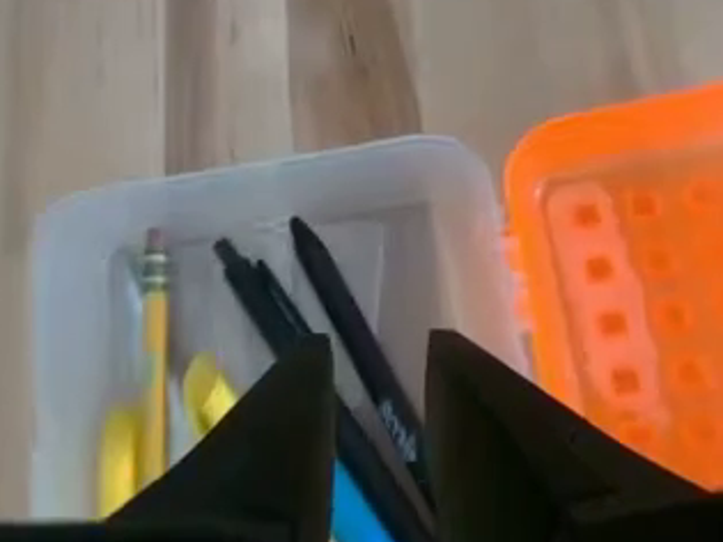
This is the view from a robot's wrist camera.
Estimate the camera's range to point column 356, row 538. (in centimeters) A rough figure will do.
20 cm
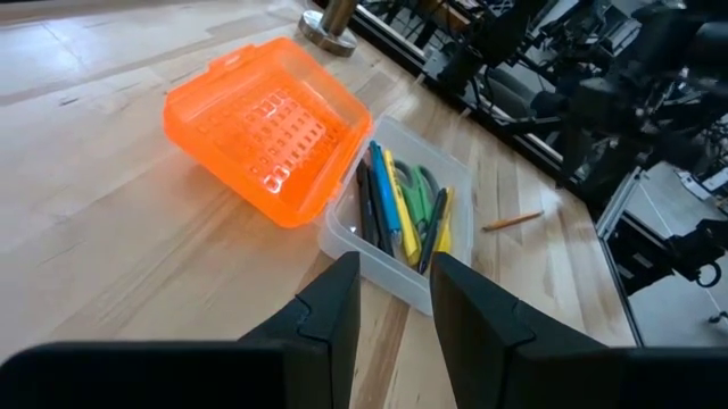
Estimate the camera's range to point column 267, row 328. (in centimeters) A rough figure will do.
6 cm
